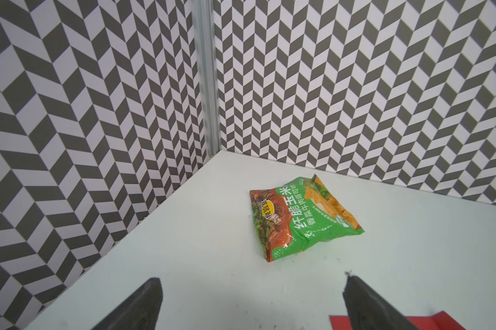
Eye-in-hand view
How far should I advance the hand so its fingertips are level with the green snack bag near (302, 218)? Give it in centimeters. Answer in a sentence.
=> The axial distance from the jaws to the green snack bag near (302, 218) is 14.8 cm.
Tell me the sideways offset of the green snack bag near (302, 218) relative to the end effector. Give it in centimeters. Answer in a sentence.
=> The side offset from the fingertips to the green snack bag near (302, 218) works out to 8.2 cm right.
